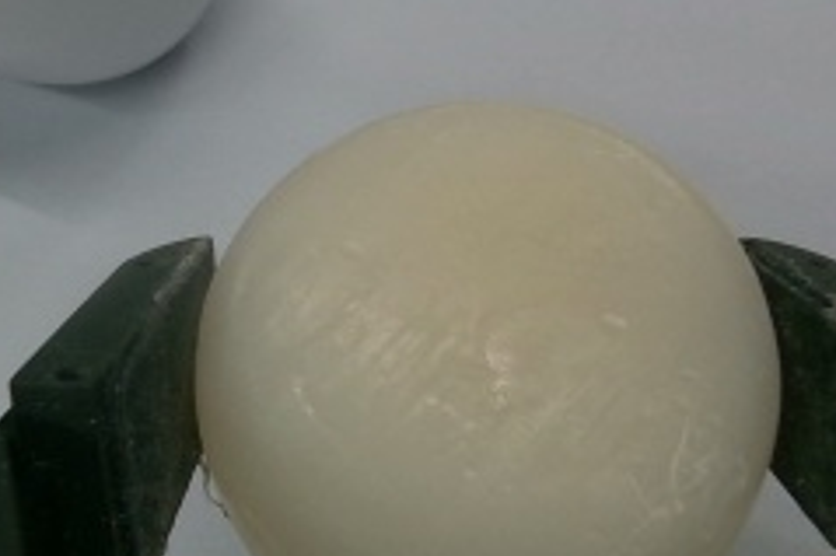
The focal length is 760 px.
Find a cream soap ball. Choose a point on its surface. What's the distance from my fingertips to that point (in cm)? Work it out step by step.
Where the fingertips would meet: pixel (471, 292), depth ≈ 11.2 cm
Cream soap ball: pixel (487, 361), depth ≈ 7.5 cm
Ahead = object depth − fingertip depth = 7.5 − 11.2 = -3.7 cm
Right of the fingertips ≈ -0.1 cm
Down from the fingertips ≈ 0.5 cm
Distance = √(ahead² + right² + down²) = √((-3.7)² + (-0.1)² + 0.5²) = 3.7 cm
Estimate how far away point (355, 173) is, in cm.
8.7
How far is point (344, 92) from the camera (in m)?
0.20
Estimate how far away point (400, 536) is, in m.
0.07
